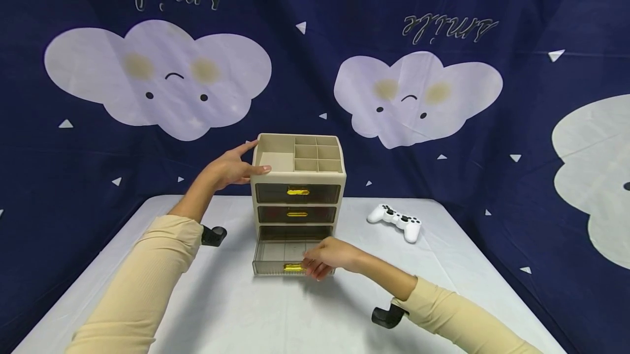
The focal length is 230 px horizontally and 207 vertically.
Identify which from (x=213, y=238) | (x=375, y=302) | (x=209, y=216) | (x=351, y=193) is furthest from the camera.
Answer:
(x=351, y=193)

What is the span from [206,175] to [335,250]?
0.879 ft

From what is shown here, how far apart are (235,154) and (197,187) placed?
0.427 ft

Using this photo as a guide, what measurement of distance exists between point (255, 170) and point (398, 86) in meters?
0.431

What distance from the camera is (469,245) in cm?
68.0

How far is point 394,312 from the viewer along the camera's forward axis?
1.231 feet

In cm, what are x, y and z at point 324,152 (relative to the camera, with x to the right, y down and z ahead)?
(2.6, -6.7, 55.3)

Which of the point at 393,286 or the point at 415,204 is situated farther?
the point at 415,204

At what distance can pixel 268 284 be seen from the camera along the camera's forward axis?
528mm

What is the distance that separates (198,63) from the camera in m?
0.533

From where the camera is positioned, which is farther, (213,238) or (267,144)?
(267,144)

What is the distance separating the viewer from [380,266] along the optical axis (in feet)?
1.264

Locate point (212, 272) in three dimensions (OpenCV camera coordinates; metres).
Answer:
(-0.235, 0.244, 0.536)

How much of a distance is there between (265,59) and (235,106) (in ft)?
0.479

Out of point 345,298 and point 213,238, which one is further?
point 345,298

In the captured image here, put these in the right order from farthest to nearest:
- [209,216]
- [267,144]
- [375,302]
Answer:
[209,216] → [267,144] → [375,302]

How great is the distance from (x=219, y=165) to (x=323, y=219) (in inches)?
11.80

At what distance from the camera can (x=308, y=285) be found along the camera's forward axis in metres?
0.533

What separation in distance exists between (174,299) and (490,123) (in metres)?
0.888

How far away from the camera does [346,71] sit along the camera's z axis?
578 mm

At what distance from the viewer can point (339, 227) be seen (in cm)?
70.2

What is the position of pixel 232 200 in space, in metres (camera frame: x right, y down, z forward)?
(-0.263, 0.083, 0.754)

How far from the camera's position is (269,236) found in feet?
2.046
